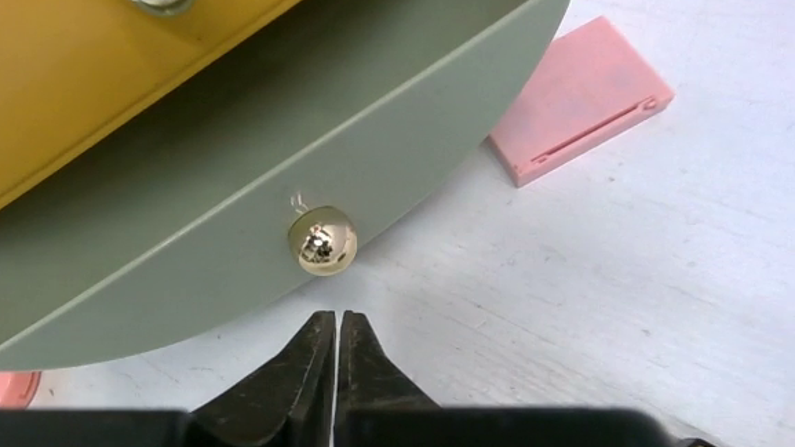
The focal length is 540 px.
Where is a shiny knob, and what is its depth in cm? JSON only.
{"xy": [323, 243], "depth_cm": 16.7}
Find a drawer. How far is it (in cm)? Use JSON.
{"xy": [185, 169], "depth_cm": 21.3}
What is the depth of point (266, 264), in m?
0.171
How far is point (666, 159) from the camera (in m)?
0.226
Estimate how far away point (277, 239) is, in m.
0.164
